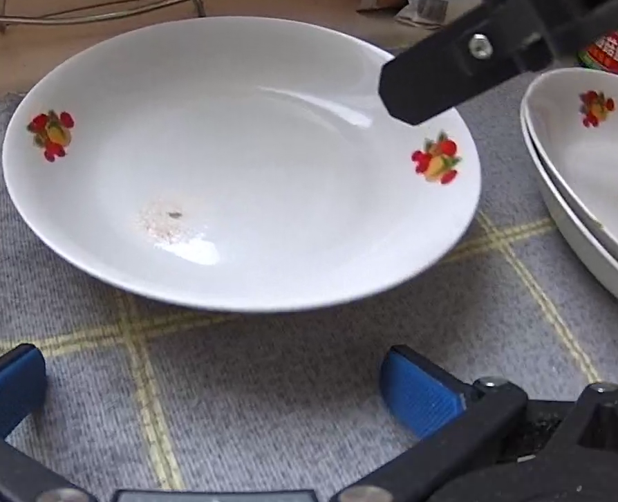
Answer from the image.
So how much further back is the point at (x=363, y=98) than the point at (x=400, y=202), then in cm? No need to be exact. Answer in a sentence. The depth of the point at (x=363, y=98) exceeds that of the point at (x=400, y=202) by 4 centimetres.
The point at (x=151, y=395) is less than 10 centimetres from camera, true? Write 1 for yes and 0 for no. 0
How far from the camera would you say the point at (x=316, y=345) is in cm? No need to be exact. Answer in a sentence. From the look of it, the point at (x=316, y=345) is 16 centimetres from the camera.
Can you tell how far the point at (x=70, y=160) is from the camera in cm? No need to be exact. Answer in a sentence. The image puts the point at (x=70, y=160) at a depth of 19 centimetres.
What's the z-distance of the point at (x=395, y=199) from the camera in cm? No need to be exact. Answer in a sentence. Relative to the camera, the point at (x=395, y=199) sits at a depth of 20 centimetres.
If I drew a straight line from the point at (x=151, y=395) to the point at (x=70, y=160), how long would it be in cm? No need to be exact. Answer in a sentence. The point at (x=70, y=160) lies at a distance from the point at (x=151, y=395) of about 10 centimetres.
